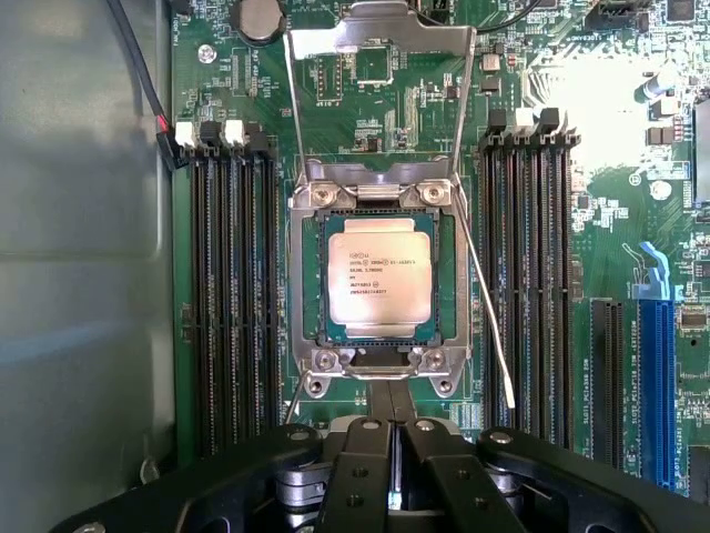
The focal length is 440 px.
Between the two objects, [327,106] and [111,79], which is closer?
[111,79]

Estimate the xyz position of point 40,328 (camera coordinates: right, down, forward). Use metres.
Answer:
(-0.087, 0.016, 0.119)

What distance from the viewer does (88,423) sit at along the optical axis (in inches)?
5.55

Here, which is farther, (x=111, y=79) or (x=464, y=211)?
(x=464, y=211)

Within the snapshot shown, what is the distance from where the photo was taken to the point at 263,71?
0.191 meters

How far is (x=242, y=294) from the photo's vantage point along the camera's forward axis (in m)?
0.190

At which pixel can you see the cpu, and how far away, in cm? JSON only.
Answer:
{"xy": [382, 279], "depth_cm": 18.1}

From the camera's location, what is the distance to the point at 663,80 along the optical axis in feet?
0.599

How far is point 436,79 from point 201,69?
104mm

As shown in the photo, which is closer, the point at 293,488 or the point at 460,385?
the point at 293,488

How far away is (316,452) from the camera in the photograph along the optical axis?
0.101 m

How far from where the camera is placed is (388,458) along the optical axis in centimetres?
9.3

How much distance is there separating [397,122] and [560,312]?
4.21 inches

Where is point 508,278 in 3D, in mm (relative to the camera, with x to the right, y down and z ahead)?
(65, 3, 185)

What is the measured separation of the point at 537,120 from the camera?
17.8cm

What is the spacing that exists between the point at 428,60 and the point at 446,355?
12.7cm

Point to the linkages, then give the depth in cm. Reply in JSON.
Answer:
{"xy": [211, 489], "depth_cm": 8.3}

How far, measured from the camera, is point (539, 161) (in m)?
0.182

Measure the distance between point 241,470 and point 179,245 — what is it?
12.7 cm
